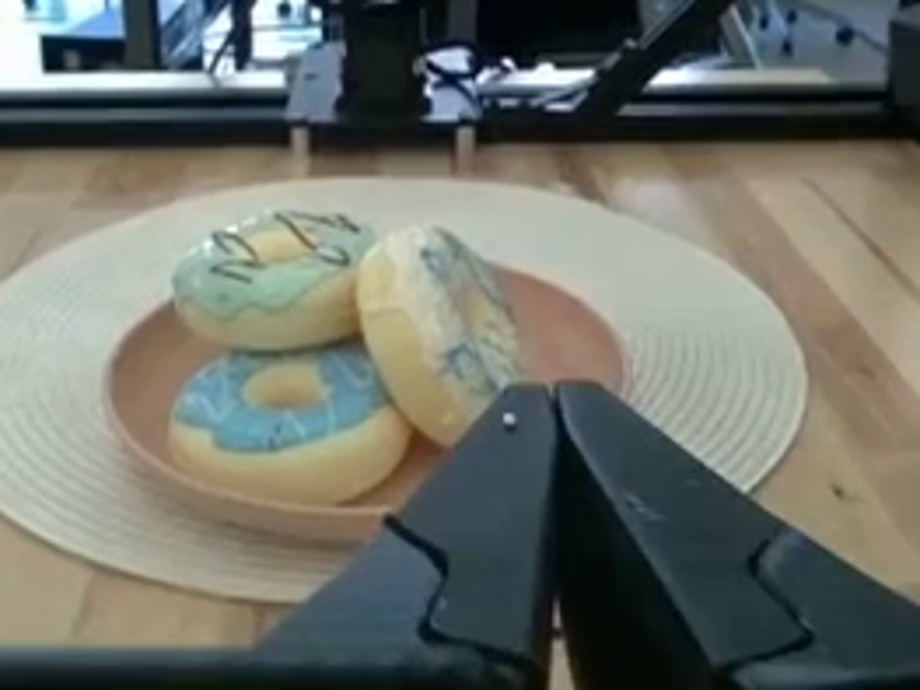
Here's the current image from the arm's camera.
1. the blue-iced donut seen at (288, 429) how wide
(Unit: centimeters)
7.7cm.
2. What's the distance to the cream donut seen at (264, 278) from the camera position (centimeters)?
40.5cm.
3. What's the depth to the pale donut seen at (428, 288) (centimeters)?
37.3cm.
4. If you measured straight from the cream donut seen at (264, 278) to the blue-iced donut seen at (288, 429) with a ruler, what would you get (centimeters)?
6.1cm.
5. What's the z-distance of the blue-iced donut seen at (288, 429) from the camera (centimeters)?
36.9cm.
